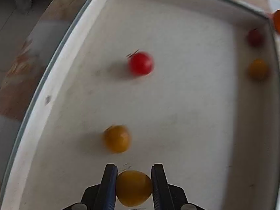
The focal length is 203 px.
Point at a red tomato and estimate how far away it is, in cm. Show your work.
Location: (140, 62)
Edges: (128, 67), (153, 59)
Size in pixels = √((153 − 128)² + (67 − 59)²) = 26 px
Physical size ≈ 2.3 cm
Depth = focal length × physical size ÷ size in pixels = 203 × 2.3 ÷ 26 = 18.0 cm
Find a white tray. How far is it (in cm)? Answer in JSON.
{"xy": [198, 123], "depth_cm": 17.3}
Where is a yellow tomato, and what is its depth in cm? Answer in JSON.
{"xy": [133, 188], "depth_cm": 10.9}
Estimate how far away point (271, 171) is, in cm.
14.1
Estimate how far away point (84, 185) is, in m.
0.154
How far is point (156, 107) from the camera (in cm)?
17.6
